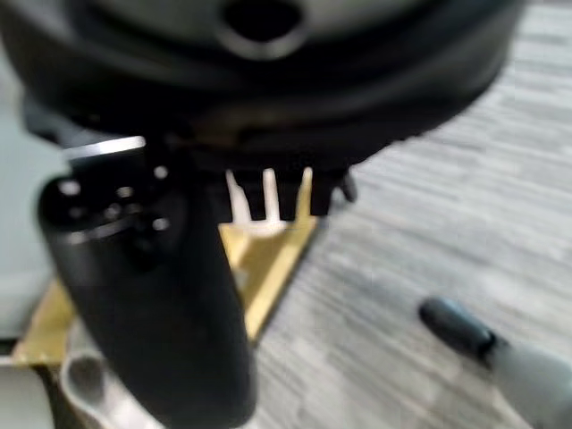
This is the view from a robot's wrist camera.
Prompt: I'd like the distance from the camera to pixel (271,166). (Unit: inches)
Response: 2.9

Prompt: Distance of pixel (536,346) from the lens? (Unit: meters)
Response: 0.420

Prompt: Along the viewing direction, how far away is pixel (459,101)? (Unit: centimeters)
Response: 5.4

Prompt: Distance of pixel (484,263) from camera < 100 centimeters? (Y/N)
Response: Y.

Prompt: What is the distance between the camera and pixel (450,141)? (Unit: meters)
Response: 0.559

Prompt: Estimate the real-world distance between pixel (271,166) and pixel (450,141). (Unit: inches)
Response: 24.3

